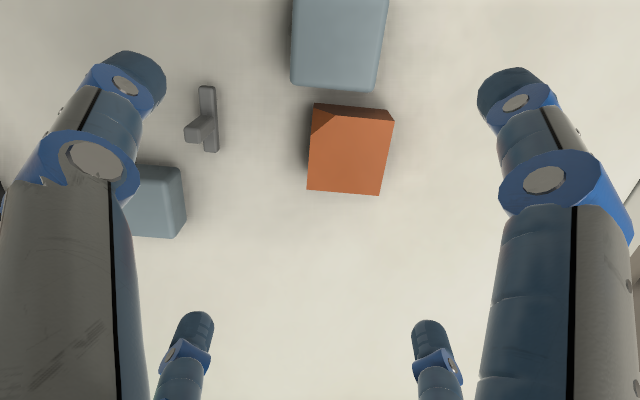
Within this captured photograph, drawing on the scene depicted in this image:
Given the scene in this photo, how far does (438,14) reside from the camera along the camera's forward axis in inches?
7.38

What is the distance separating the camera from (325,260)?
0.282 m

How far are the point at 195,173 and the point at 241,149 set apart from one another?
0.042 metres

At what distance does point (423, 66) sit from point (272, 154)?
118 mm

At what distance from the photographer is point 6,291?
4.3 centimetres

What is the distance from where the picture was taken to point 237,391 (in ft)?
1.265

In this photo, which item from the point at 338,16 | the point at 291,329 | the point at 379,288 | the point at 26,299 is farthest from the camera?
the point at 291,329

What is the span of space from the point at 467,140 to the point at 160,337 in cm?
35.2

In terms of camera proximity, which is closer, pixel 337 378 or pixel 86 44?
pixel 86 44

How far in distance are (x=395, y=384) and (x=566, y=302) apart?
0.391 m

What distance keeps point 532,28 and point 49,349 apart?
0.829 feet

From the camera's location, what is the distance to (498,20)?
0.189 m

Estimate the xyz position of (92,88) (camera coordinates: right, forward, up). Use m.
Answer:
(-0.055, 0.076, 0.027)

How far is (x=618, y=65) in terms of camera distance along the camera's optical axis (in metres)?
0.200

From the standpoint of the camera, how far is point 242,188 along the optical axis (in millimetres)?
247

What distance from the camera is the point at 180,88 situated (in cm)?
21.0

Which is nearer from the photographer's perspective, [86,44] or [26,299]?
[26,299]

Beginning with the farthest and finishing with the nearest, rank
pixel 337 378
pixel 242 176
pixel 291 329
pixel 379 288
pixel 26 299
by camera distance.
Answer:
pixel 337 378, pixel 291 329, pixel 379 288, pixel 242 176, pixel 26 299

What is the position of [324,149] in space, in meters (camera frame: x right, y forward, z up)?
(0.003, 0.200, 0.032)

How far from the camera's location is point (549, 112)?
0.247ft

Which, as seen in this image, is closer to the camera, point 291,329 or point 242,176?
point 242,176

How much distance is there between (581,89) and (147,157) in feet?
0.997

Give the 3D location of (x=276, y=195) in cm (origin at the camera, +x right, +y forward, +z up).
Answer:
(-3.4, 24.9, 0.4)
